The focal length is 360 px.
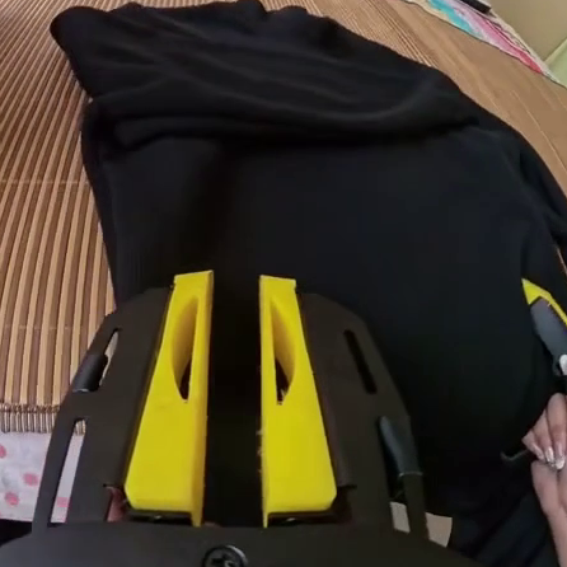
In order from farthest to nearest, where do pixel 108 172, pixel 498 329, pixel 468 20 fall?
pixel 468 20, pixel 498 329, pixel 108 172

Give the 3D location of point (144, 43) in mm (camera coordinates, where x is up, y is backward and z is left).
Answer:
(202, -246, 111)

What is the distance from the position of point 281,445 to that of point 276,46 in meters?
0.392

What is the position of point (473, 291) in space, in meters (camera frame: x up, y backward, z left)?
(-0.006, -0.266, -0.151)

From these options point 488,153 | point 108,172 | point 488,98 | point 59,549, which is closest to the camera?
point 59,549

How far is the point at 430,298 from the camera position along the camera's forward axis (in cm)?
24.6

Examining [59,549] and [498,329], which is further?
[498,329]

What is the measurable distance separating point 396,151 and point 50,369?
0.317 m

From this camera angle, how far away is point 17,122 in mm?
201

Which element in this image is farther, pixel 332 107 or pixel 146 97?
pixel 332 107

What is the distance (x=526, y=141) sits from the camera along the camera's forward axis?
0.419 meters

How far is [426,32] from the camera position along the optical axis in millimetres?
631

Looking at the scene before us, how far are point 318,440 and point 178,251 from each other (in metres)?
0.141

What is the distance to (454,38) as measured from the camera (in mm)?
693

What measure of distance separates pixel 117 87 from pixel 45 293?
14.9 cm

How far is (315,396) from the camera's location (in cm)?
8.2

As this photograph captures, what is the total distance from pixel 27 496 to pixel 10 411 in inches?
1.98

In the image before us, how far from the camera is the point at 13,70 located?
223 millimetres

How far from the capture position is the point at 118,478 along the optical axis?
0.059 meters

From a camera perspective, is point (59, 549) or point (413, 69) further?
point (413, 69)

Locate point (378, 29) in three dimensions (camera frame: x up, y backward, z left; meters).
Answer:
(0.438, -0.527, -0.177)

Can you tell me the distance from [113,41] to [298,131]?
0.165 meters

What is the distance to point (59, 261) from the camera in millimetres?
172
